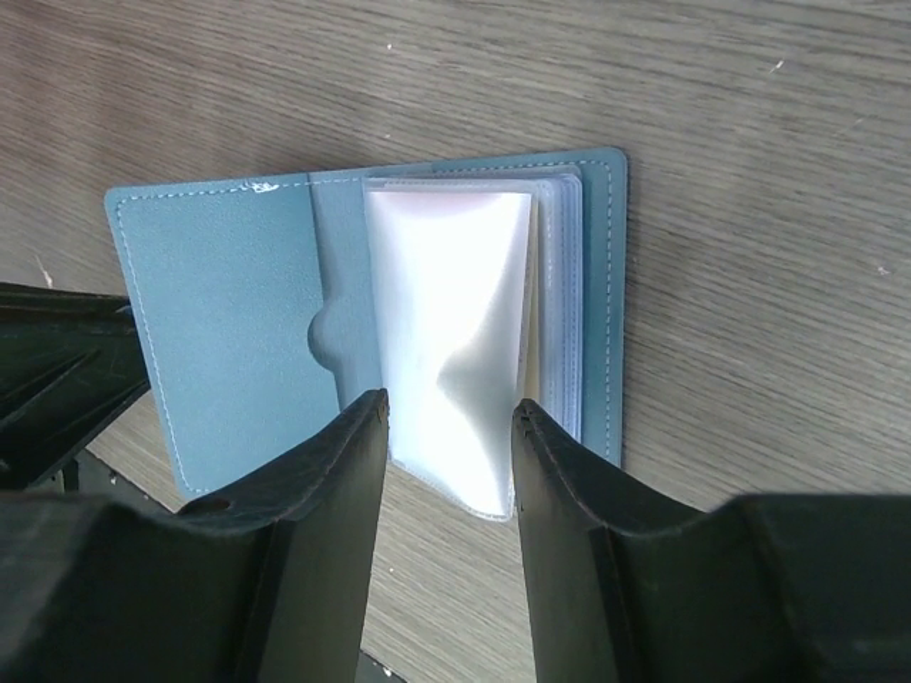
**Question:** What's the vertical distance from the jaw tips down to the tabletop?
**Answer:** about 3.8 cm

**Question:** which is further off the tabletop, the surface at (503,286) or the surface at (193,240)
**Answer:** the surface at (193,240)

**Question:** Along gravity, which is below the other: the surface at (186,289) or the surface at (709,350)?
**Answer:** the surface at (709,350)

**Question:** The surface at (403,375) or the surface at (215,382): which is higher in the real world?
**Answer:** the surface at (215,382)

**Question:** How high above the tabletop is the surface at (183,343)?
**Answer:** about 5.1 cm

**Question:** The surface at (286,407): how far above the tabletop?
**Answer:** about 3.1 cm

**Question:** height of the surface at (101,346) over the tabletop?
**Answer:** about 5.6 cm

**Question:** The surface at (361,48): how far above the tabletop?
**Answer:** about 0.0 cm

